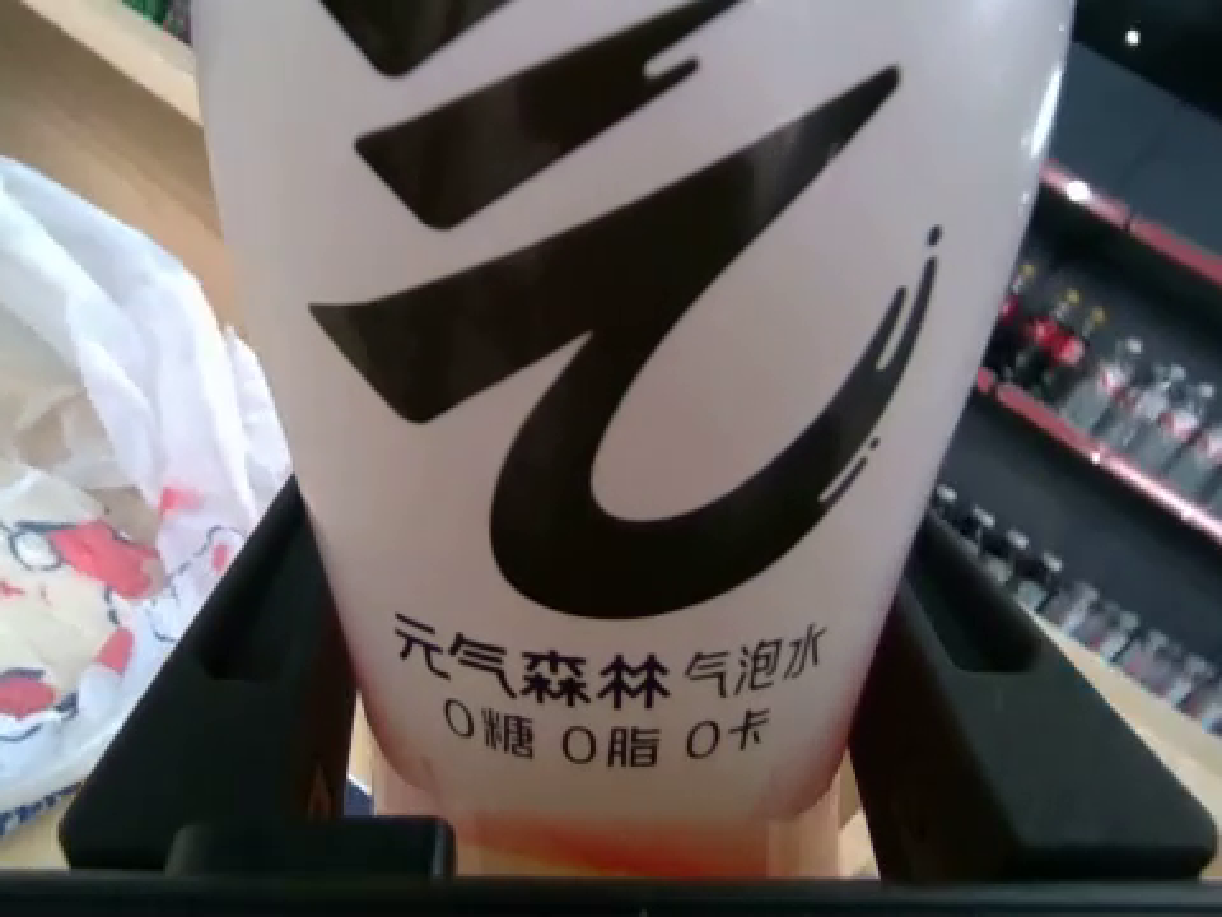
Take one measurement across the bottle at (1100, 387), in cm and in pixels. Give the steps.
Actual size: about 22.2 cm
Edges: (1072, 421), (1139, 341)
Size in pixels = sqrt((1139 - 1072)^2 + (421 - 341)^2) = 104 px
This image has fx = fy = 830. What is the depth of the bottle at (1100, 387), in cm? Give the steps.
Distance = focal length * actual size / size in pixels = 830 * 22.2 / 104 = 177.2 cm
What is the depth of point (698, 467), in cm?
6.1
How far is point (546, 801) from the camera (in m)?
0.080
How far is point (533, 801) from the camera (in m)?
0.080
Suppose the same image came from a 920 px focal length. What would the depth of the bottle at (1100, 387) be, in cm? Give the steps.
Distance = focal length * actual size / size in pixels = 920 * 22.2 / 104 = 196.4 cm
